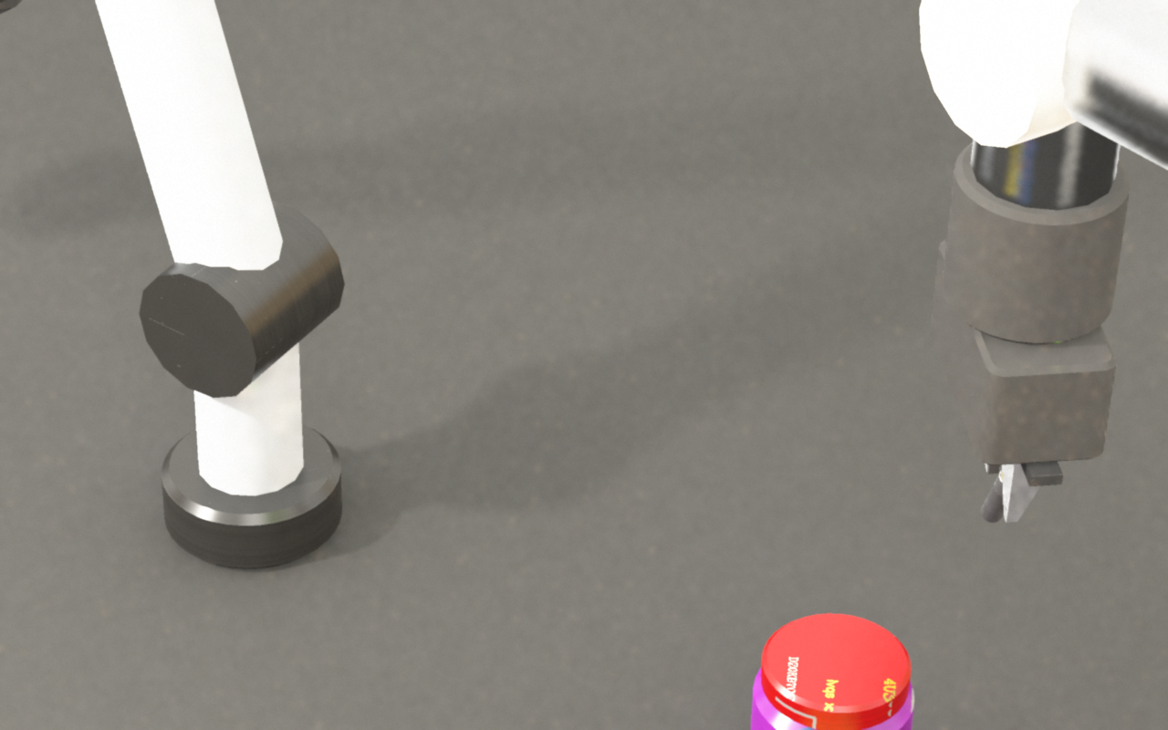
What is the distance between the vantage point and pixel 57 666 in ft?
5.231

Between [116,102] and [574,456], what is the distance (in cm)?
44.4

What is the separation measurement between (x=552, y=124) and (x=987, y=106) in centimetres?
67.9

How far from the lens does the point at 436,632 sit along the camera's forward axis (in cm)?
162.0

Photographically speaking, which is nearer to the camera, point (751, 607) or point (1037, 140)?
point (1037, 140)

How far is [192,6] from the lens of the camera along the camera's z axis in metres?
1.520

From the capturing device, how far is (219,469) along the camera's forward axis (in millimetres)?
1643

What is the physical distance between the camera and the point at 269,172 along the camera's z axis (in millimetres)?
1952

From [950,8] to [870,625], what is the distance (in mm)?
288

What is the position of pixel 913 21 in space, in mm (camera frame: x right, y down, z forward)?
(210, -219, 2109)

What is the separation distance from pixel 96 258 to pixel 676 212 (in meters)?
0.335

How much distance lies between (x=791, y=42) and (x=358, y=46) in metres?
0.272

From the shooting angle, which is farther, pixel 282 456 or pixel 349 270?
pixel 349 270

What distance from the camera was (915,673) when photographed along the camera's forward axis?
1602 mm

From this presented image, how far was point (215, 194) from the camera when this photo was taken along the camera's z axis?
1.555 meters

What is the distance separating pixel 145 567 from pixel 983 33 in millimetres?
550

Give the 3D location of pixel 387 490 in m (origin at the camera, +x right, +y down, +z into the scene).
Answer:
(-0.101, 0.065, 1.710)

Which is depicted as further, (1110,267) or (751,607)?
(751,607)

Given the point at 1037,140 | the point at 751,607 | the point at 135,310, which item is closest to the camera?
the point at 1037,140

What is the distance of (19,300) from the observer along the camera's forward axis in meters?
1.841

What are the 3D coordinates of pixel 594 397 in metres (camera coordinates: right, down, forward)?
(0.006, 0.017, 1.778)

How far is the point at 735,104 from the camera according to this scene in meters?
2.024

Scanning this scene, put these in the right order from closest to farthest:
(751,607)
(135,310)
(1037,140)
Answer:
(1037,140) < (751,607) < (135,310)
